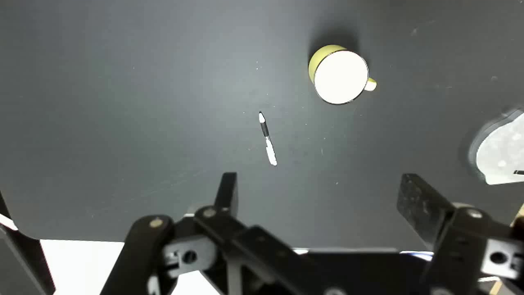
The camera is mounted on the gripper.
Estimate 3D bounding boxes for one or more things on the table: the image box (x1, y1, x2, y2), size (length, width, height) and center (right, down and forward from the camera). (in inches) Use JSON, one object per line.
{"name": "yellow mug", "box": [309, 45, 377, 104], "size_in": [4.1, 3.6, 3.4], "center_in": [5.4, -5.5, 21.9]}

